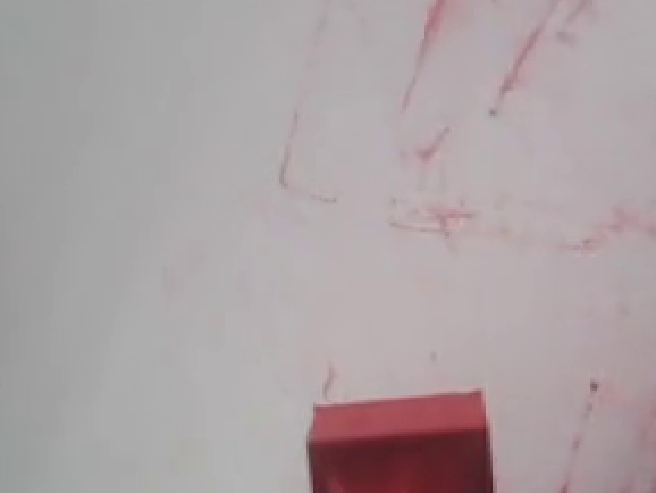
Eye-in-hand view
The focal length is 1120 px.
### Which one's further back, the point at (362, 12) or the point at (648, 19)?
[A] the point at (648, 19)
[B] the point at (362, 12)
B

